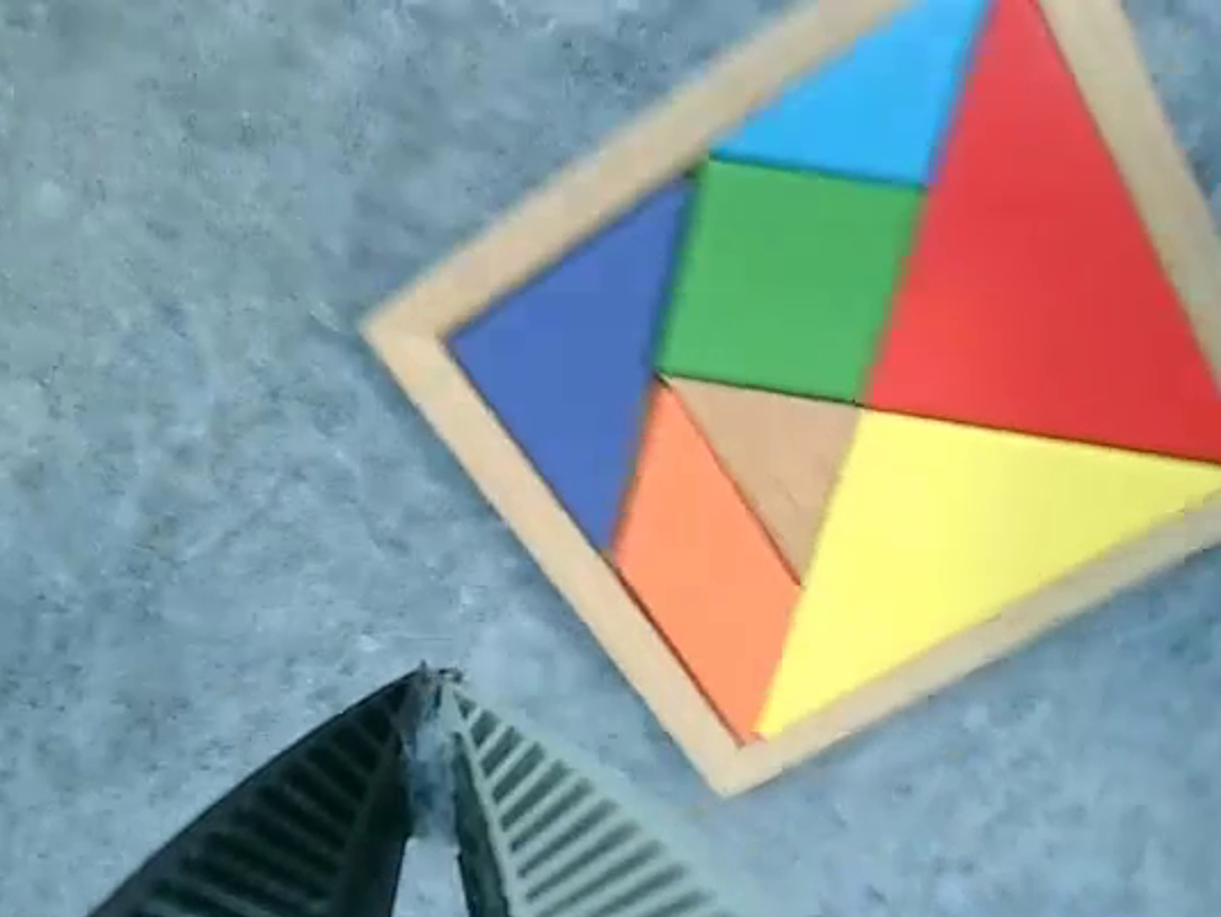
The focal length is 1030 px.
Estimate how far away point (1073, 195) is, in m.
0.159
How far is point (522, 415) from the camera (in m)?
0.179
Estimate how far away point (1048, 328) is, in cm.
16.7
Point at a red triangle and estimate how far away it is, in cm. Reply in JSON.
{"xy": [1041, 321], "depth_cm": 16.6}
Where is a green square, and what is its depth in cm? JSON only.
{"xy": [792, 252], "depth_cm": 16.3}
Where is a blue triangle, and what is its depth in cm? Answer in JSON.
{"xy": [559, 355], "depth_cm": 17.4}
